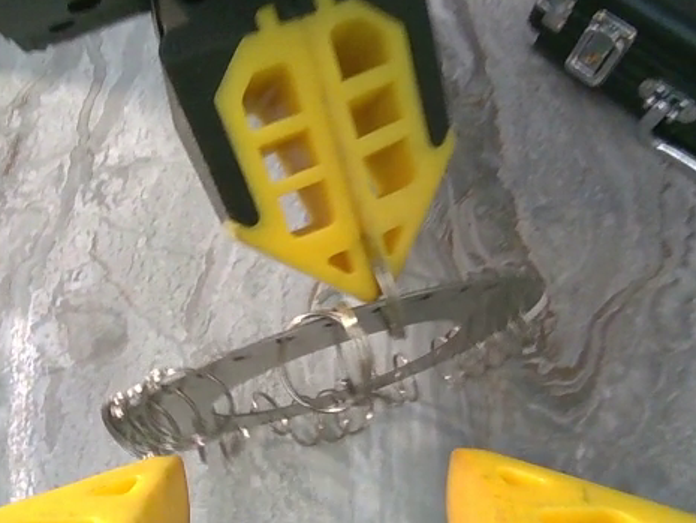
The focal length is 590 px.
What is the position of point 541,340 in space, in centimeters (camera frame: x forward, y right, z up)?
(30.0, 9.7, -4.0)

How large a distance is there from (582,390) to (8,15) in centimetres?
27.9

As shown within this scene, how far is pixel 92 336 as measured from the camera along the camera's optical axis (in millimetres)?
270

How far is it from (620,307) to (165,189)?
250 millimetres

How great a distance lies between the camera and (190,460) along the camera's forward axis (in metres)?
0.251

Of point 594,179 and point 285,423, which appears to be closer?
point 285,423

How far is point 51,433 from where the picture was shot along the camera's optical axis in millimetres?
248

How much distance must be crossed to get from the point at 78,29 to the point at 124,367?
0.185 m

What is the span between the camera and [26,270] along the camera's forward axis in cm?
28.1

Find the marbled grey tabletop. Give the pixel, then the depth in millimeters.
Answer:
(56, 245), 289 millimeters

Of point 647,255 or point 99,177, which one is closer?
point 99,177

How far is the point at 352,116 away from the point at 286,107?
0.048ft

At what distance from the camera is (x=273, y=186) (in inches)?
4.58

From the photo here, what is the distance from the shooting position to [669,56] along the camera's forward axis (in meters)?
0.332

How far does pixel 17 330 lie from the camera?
0.267 m

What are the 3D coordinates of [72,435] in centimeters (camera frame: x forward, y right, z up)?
(24.9, -12.1, -7.6)

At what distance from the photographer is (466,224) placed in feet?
1.072

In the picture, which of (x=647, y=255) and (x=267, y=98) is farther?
(x=647, y=255)
